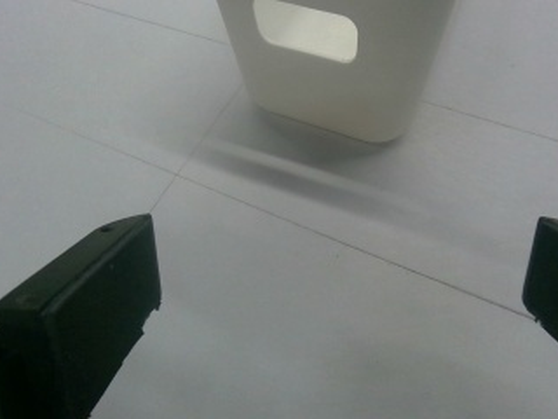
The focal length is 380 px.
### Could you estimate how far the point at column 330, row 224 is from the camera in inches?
6.7 inches

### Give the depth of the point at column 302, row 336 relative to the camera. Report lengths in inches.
5.9 inches

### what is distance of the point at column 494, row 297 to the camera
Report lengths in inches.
5.8 inches

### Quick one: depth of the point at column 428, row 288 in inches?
6.0 inches

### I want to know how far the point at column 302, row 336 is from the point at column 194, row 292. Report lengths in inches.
2.0 inches

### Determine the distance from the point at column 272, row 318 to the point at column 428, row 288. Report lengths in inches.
2.6 inches

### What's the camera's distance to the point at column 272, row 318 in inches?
6.1 inches

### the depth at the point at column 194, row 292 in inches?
6.5 inches

